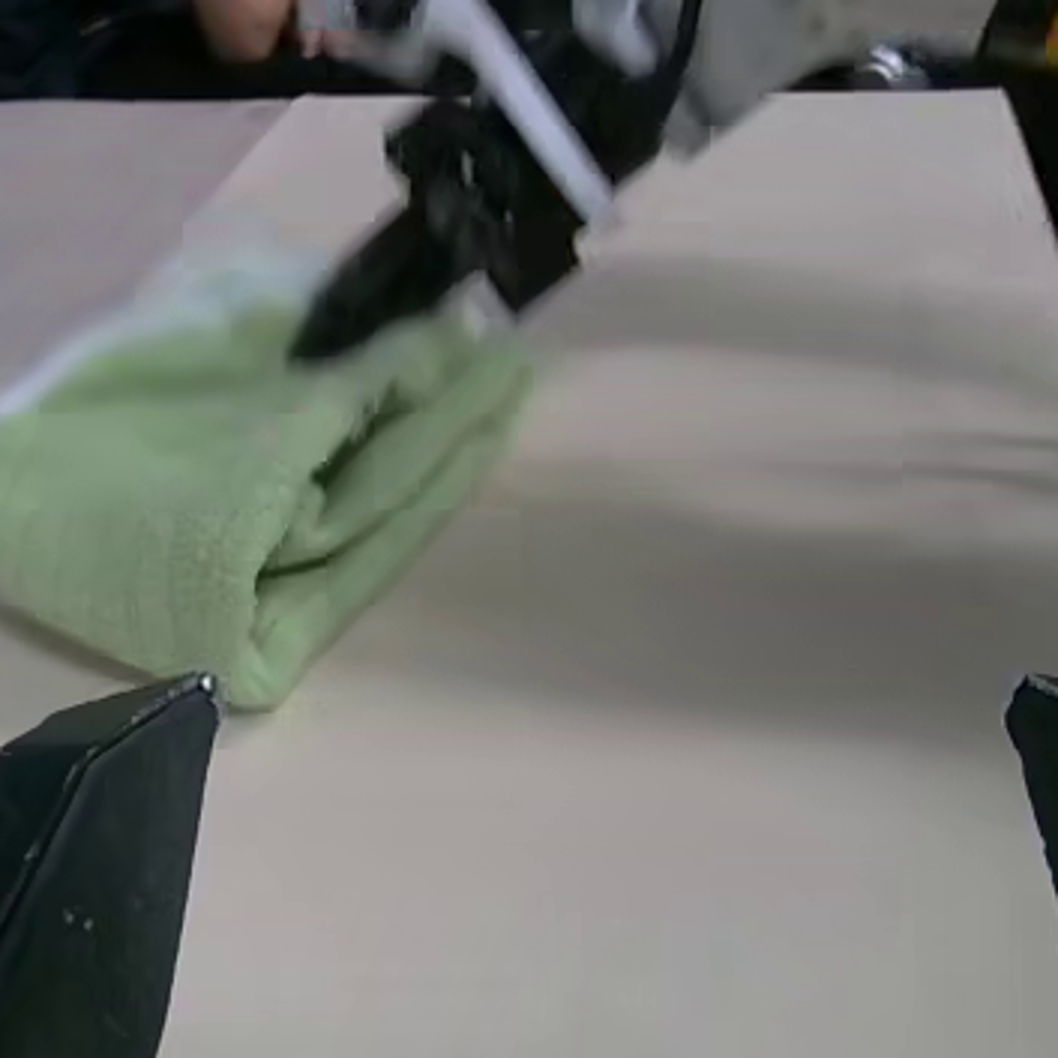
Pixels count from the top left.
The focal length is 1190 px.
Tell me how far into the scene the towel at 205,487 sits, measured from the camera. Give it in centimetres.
30.5 centimetres
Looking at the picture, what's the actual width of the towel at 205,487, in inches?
5.0 inches
